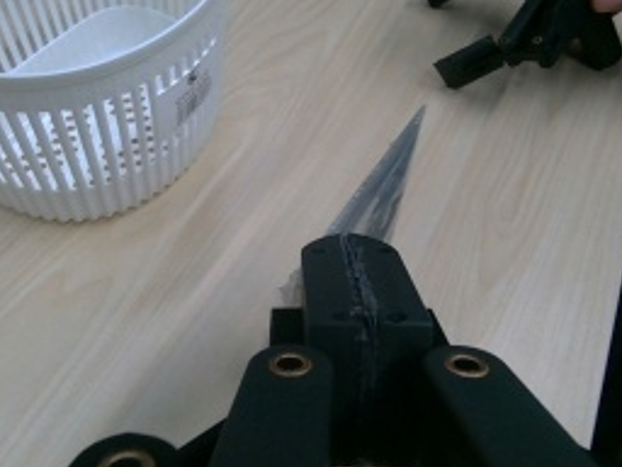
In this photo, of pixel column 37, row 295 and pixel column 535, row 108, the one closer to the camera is pixel column 37, row 295.
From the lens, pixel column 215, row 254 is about 27.2 centimetres away.
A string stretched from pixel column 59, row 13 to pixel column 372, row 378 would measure 30.1 centimetres.
